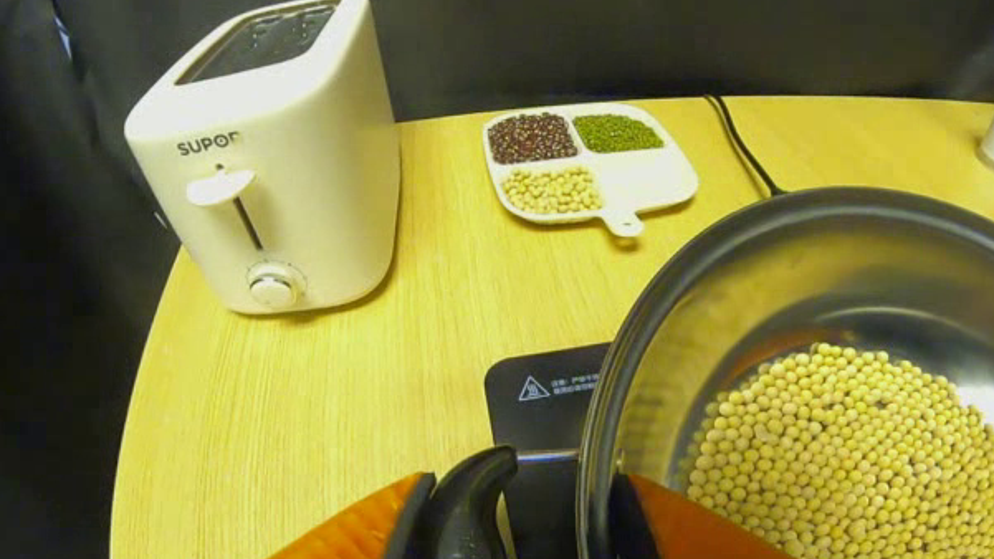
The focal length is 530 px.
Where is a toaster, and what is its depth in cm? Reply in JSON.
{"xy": [270, 151], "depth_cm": 22.5}
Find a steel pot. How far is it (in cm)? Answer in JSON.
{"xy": [870, 316], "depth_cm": 20.9}
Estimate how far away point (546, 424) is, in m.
0.209
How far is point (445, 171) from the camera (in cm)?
41.1
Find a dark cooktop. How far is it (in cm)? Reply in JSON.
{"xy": [540, 391], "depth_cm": 22.0}
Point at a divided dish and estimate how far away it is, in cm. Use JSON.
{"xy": [655, 181], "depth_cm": 38.2}
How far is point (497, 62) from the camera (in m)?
0.459
